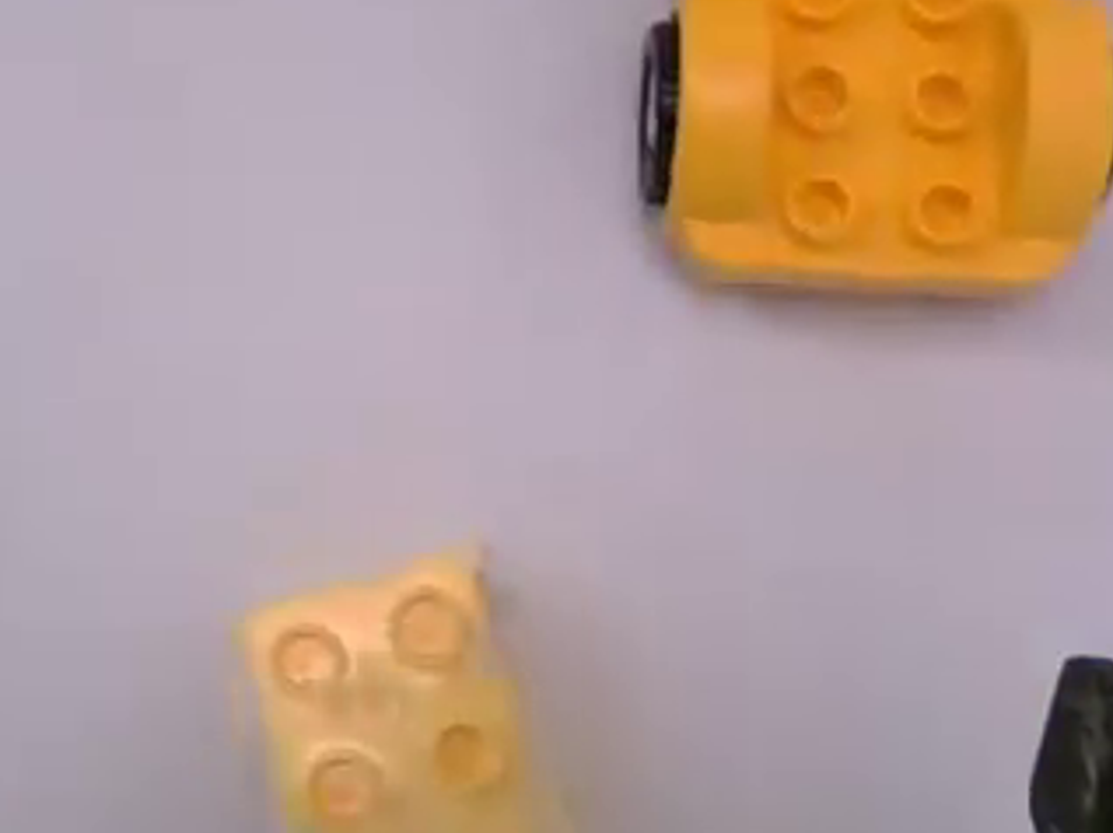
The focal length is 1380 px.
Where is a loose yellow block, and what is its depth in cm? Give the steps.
Location: (407, 757)
Endpoints: (278, 805), (523, 733)
Span in pixels = sqrt((523 - 278)**2 + (805 - 733)**2) = 255 px
Physical span ~ 3.1 cm
Distance from the camera = focal length * physical span / span in pixels = 1380 * 3.1 / 255 = 16.8 cm
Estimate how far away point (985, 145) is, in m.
0.184
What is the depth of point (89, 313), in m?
0.211
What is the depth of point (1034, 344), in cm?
19.7
